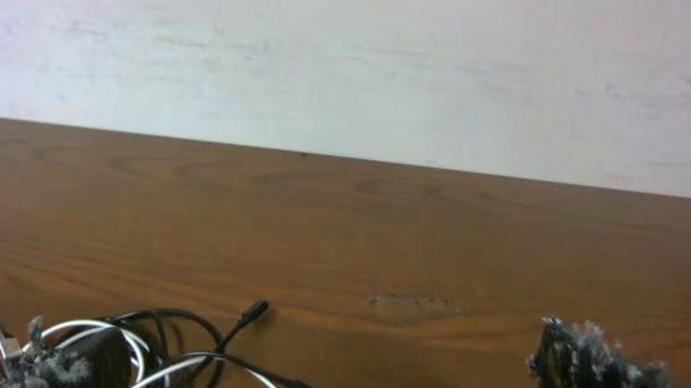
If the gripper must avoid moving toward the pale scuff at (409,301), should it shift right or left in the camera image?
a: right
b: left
b: left
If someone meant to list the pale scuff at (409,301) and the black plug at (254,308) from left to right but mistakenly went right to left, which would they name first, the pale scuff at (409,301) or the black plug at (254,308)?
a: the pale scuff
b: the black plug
a: the pale scuff
